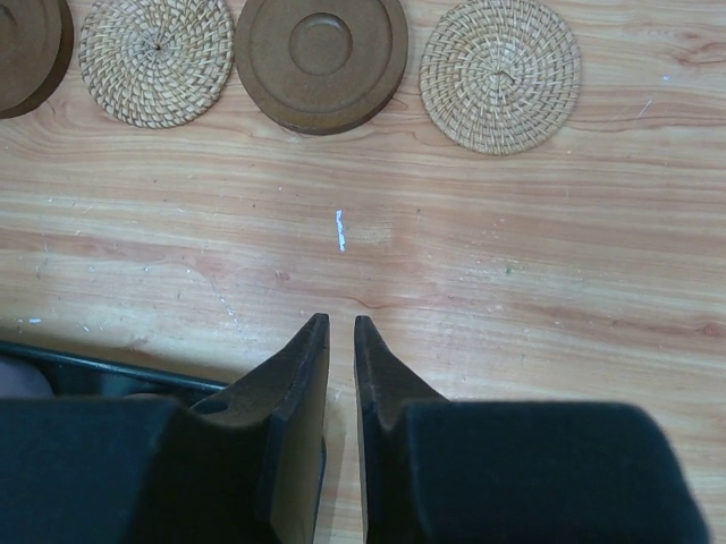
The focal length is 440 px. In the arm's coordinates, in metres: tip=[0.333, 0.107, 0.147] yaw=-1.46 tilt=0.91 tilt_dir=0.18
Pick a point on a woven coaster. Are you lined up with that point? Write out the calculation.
Woven coaster: pixel (500, 65)
Where the gripper would land, going straight down: (366, 309)
Error right in the picture ~ 0.083 m
Error up in the picture ~ 0.150 m
Picture right, in the arm's axes = (cos(yaw), sin(yaw)) = (cos(-1.46), sin(-1.46)) = (0.111, -0.994)
Picture up, in the arm's axes = (-sin(yaw), cos(yaw)) = (0.994, 0.111)
Move = error right * picture right + error up * picture up = 0.083 * (0.111, -0.994) + 0.150 * (0.994, 0.111) = (0.158, -0.066) m
New position = tip + move = (0.333, 0.107) + (0.158, -0.066) = (0.491, 0.041) m
Length of the move = sqrt(0.158**2 + (-0.066)**2) = 0.171 m
Lined up (within 0.02 m)? 0.171 >= 0.02, so no
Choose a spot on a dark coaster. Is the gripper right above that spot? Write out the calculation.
Dark coaster: pixel (321, 62)
Where the gripper would land, going straight down: (366, 309)
Error right in the picture ~ -0.027 m
Error up in the picture ~ 0.154 m
Picture right, in the arm's axes = (cos(yaw), sin(yaw)) = (cos(-1.46), sin(-1.46)) = (0.111, -0.994)
Picture up, in the arm's axes = (-sin(yaw), cos(yaw)) = (0.994, 0.111)
Move = error right * picture right + error up * picture up = -0.027 * (0.111, -0.994) + 0.154 * (0.994, 0.111) = (0.150, 0.044) m
New position = tip + move = (0.333, 0.107) + (0.150, 0.044) = (0.483, 0.151) m
Length of the move = sqrt(0.150**2 + 0.044**2) = 0.156 m
Lined up (within 0.02 m)? 0.156 >= 0.02, so no
